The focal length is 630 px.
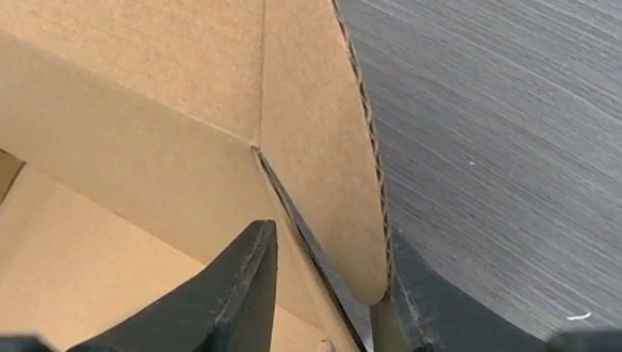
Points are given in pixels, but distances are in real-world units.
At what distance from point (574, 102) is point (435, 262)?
0.407ft

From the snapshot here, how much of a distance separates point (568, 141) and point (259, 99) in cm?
28.1

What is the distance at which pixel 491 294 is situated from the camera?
1.138ft

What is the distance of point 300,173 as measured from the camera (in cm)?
12.6

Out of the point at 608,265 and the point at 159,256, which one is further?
the point at 159,256

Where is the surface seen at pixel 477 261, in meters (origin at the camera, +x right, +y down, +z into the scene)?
(0.094, 0.048, 0.353)

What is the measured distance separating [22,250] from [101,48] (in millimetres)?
330

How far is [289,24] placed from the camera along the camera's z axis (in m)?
0.113

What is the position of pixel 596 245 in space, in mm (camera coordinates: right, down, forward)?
(157, 38, 339)

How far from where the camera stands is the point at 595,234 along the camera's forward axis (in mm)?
341

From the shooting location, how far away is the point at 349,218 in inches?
4.84

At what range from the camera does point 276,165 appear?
0.424ft

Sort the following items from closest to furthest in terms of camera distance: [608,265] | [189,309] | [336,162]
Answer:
[189,309]
[336,162]
[608,265]

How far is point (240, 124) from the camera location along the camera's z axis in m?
0.130

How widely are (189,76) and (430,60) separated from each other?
281mm

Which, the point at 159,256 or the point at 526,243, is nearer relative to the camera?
the point at 526,243

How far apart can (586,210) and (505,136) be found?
61 mm

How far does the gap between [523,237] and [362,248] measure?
0.831 feet

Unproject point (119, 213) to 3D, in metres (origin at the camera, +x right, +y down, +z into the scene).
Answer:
(-0.118, 0.023, 0.393)

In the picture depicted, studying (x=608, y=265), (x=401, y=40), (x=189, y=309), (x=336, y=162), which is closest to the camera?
(x=189, y=309)

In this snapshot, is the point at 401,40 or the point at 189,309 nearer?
the point at 189,309

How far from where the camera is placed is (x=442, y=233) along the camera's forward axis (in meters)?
0.361

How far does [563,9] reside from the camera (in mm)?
375
